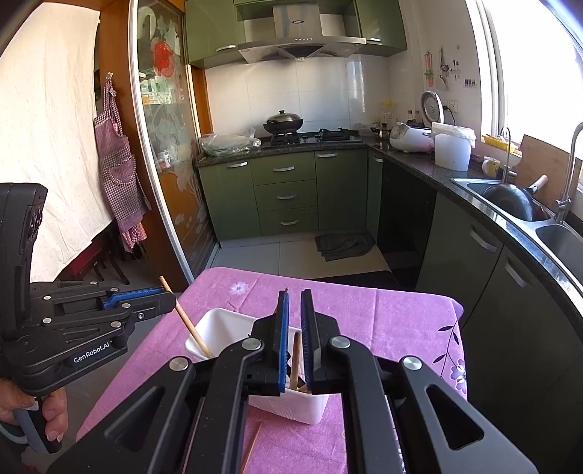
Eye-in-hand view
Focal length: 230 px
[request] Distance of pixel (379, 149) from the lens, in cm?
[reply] Around 134.1 centimetres.
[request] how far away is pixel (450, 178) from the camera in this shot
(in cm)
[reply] 79.5 centimetres.
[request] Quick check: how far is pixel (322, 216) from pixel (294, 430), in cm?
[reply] Around 170.0 centimetres.
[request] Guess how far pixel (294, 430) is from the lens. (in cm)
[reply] 23.3 centimetres, roughly.
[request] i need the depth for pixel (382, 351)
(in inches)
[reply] 12.8 inches.
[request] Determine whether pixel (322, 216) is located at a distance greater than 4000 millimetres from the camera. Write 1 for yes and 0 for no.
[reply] 0
